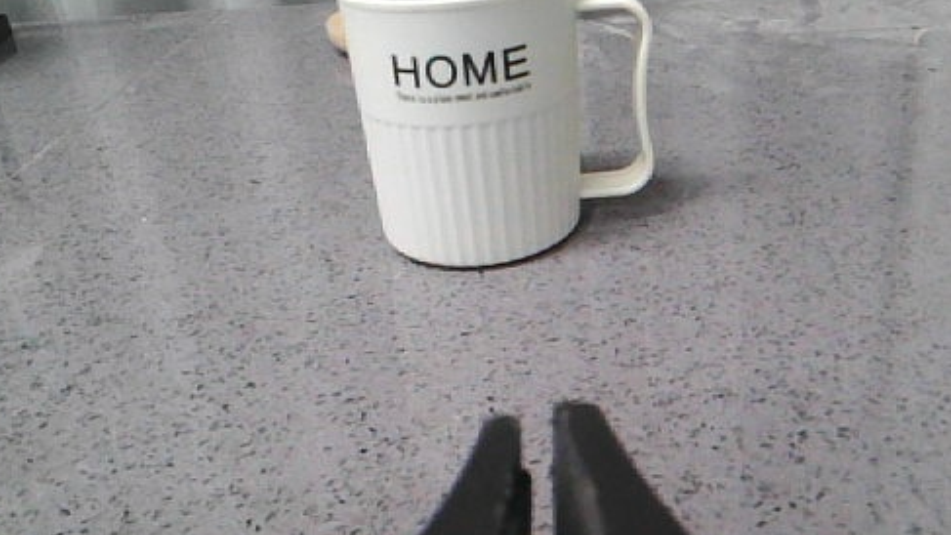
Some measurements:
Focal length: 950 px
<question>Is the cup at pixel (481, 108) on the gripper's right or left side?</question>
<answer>Left.</answer>
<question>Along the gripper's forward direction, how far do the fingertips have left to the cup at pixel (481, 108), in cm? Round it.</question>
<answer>Approximately 19 centimeters.</answer>
